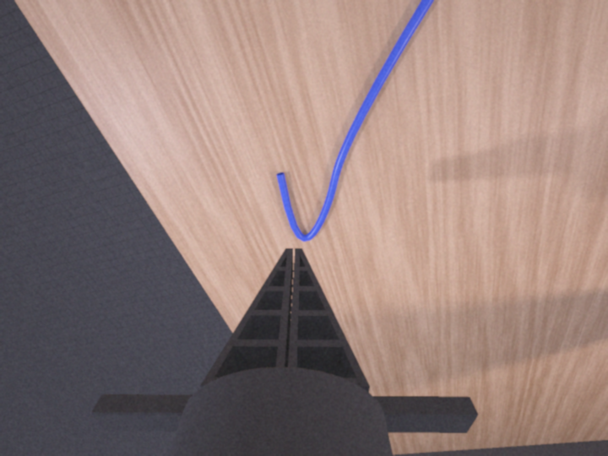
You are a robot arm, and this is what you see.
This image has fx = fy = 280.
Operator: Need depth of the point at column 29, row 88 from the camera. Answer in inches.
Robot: About 42 inches
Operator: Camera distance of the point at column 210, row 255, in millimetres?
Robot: About 281 millimetres
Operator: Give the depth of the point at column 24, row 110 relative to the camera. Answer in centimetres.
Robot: About 110 centimetres
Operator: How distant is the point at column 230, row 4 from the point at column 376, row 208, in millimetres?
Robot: About 176 millimetres
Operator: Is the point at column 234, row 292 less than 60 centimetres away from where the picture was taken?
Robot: Yep
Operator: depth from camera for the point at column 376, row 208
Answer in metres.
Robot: About 0.25 metres
